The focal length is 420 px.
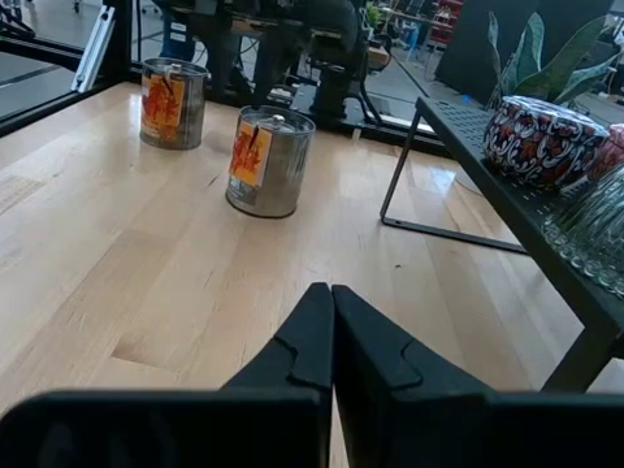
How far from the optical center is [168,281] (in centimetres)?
30.6

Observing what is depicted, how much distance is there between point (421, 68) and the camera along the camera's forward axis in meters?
3.001

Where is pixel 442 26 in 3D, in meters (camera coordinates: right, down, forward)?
(0.884, -1.407, 2.885)

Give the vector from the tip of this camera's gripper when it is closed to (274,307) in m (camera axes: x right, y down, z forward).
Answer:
(-0.034, 0.035, 0.203)

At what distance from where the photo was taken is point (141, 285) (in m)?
0.296

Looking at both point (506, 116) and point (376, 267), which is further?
point (376, 267)

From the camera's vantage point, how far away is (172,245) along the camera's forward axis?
342 millimetres

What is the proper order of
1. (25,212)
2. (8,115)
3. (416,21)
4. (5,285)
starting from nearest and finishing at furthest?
(5,285) → (25,212) → (8,115) → (416,21)

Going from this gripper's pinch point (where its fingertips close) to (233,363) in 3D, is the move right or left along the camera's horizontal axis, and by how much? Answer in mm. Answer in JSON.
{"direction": "left", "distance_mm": 56}

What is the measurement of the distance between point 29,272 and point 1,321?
46 mm

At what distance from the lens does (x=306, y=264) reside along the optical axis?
1.201 feet

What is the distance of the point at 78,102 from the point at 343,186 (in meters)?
0.370

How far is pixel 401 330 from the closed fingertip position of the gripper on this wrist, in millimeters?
31

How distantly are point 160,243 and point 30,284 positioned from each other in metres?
0.097

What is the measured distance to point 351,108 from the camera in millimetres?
745

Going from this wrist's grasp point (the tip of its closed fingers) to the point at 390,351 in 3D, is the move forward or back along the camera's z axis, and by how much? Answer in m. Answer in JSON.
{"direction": "back", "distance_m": 0.039}

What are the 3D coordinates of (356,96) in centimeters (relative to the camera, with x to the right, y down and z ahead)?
(7.4, -22.8, 70.5)

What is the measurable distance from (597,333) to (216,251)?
26.8cm

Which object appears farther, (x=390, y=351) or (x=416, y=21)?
(x=416, y=21)

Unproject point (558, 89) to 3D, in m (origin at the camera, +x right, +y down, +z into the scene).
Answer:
(0.307, -0.181, 0.534)

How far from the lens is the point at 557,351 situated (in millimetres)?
352

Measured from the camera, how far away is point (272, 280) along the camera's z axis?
0.338 metres

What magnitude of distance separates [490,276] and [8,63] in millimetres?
811

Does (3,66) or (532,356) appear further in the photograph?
(3,66)

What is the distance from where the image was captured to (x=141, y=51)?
0.641m

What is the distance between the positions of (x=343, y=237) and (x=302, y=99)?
1.293ft

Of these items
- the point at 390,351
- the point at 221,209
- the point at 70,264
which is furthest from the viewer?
the point at 221,209
